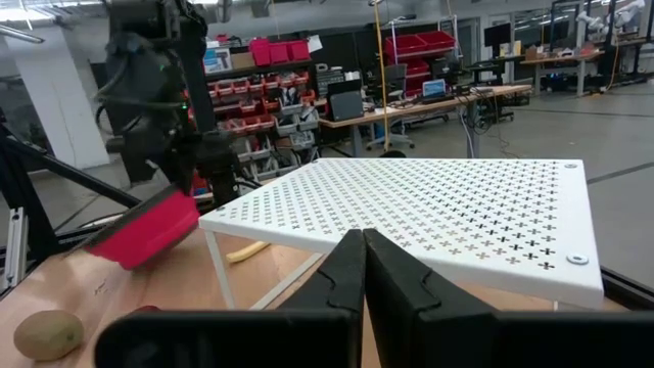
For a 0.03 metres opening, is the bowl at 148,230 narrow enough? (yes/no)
No.
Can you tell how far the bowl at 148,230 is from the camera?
That's 50.6 centimetres.
